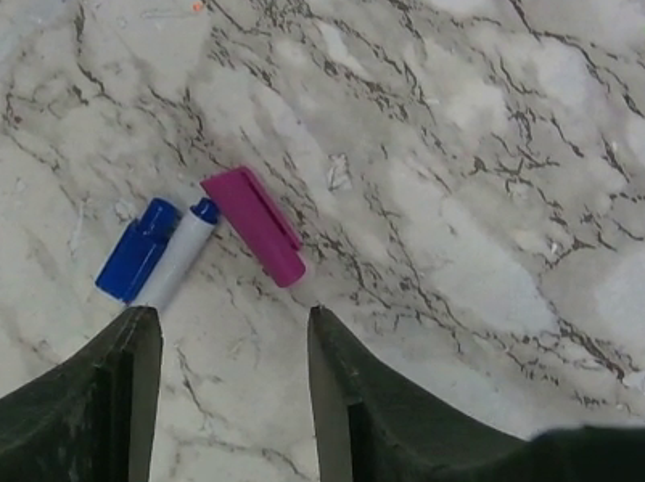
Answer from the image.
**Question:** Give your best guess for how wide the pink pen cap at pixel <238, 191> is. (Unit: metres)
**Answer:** Roughly 0.014 m

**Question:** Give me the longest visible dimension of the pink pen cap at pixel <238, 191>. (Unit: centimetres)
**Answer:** Roughly 4.0 cm

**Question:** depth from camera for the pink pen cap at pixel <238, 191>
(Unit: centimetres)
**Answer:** Roughly 19.1 cm

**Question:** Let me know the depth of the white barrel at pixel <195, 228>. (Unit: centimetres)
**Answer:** Roughly 19.5 cm

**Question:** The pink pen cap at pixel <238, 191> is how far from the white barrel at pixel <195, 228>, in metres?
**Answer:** Roughly 0.018 m

